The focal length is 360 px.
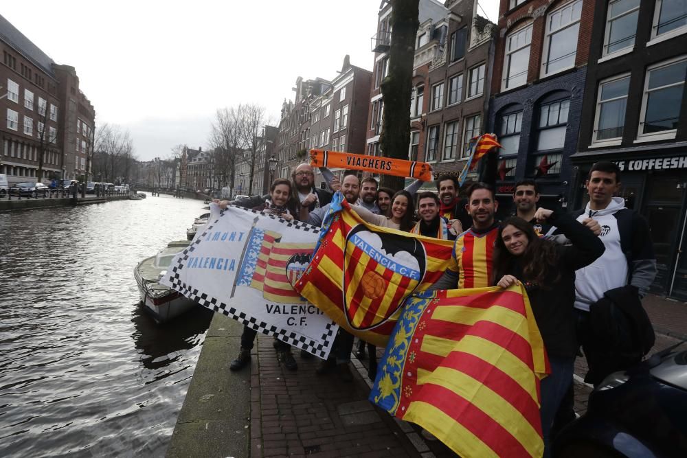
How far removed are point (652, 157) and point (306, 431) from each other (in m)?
13.9

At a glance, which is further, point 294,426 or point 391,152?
point 391,152

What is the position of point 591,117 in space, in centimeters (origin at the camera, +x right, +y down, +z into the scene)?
(957, -432, 1401)

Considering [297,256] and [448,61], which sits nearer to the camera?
[297,256]

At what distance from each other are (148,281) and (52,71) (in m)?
75.8

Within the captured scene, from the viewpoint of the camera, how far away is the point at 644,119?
1234 cm

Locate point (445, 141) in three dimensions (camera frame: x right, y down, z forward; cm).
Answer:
(634, -547, 2259)

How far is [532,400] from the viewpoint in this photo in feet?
7.81

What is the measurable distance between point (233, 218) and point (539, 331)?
3.60 metres

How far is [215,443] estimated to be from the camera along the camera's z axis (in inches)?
121

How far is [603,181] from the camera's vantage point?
3.12 metres

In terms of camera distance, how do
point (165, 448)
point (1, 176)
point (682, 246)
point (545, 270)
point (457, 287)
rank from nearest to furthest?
1. point (545, 270)
2. point (457, 287)
3. point (165, 448)
4. point (682, 246)
5. point (1, 176)

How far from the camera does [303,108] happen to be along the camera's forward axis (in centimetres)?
5481

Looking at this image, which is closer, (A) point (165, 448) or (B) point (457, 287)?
(B) point (457, 287)

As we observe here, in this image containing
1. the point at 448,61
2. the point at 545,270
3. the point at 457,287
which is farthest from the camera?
the point at 448,61

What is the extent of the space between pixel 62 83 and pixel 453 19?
70227mm

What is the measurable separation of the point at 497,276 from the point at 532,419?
1.02 m

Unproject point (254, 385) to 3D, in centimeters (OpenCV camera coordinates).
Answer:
(-99, 173, 402)

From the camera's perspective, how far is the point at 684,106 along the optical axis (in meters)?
11.2

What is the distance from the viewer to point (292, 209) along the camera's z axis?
4.84 m

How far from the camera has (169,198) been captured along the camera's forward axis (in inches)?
3007

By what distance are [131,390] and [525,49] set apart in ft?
66.4

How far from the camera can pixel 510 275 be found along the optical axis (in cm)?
271
